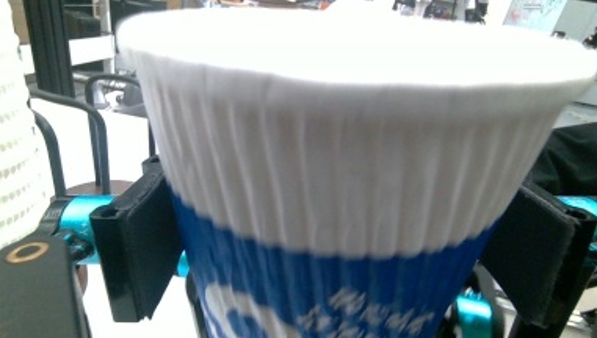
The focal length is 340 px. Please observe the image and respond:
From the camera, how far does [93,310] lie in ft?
0.785

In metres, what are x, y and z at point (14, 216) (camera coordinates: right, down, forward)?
(-0.162, 0.027, 0.190)

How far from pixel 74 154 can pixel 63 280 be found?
44.2cm

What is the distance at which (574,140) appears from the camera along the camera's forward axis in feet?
1.080

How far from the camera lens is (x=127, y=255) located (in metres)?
0.069

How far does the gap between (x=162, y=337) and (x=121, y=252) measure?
199 mm

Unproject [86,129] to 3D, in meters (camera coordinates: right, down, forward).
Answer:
(-0.307, -0.058, 0.486)

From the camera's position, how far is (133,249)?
69mm

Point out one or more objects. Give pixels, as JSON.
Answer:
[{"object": "blue-and-white ribbed paper cup", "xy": [353, 171]}]

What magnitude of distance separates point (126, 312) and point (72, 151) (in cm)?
43.8

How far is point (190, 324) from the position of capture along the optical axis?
24.4cm

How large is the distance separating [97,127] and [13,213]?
0.076m

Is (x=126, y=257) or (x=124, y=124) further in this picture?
(x=124, y=124)

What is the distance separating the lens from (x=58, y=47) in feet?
3.681

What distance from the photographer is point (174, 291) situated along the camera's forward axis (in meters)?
0.266

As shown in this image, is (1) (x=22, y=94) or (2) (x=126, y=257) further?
(1) (x=22, y=94)

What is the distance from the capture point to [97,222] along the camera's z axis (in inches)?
2.61
